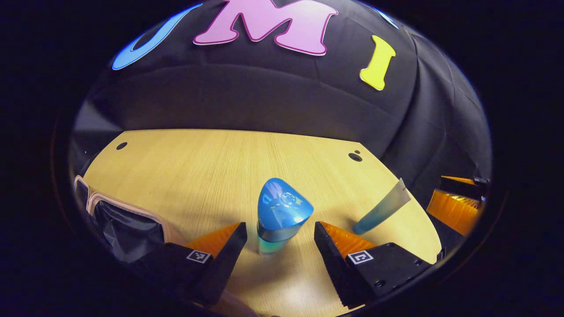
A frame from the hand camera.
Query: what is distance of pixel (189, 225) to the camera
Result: around 184 mm
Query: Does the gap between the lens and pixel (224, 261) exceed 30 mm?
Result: yes
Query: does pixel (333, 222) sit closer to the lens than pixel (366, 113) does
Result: yes
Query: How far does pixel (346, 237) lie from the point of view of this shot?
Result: around 102 mm
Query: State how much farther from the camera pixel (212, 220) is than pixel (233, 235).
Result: around 98 mm
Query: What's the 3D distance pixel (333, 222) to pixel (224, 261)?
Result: around 248 mm
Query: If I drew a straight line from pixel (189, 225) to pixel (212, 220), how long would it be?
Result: around 46 mm
